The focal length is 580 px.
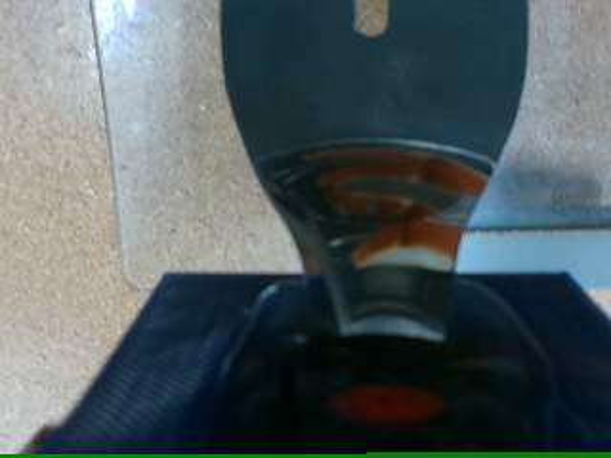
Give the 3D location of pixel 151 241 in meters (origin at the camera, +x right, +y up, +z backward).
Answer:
(-0.074, -0.006, -0.263)

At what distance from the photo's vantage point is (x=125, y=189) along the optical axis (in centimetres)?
25.4

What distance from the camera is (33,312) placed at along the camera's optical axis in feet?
0.894

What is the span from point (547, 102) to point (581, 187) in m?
0.043

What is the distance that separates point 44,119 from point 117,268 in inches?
2.80

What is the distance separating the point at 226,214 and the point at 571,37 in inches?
6.37

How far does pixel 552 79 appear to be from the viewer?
24.3 centimetres

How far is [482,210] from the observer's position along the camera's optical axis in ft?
0.850

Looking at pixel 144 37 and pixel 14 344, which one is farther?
pixel 14 344

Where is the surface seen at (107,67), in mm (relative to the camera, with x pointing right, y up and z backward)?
(-84, 65, -237)

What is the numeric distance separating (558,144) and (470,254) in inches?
2.42

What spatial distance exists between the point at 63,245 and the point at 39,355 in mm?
59

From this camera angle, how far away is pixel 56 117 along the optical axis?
244 mm

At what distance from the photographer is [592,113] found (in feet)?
0.816

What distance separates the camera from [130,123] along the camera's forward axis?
24.5 cm

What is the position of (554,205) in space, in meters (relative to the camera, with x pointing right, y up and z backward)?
(0.106, 0.010, -0.261)

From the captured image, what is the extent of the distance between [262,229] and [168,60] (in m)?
0.081

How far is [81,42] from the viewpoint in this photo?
234mm

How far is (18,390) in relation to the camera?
28.6 centimetres

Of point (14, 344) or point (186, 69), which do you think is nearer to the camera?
point (186, 69)

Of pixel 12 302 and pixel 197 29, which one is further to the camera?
pixel 12 302
